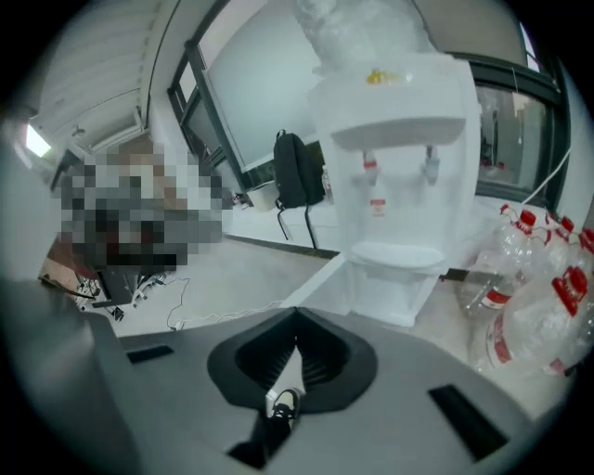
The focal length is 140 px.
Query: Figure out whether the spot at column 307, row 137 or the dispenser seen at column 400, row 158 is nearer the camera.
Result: The dispenser seen at column 400, row 158
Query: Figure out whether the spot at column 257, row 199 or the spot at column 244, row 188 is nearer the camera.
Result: The spot at column 257, row 199
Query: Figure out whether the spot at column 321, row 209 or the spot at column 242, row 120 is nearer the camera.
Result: The spot at column 321, row 209
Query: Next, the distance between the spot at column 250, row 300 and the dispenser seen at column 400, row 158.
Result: About 105.6 cm
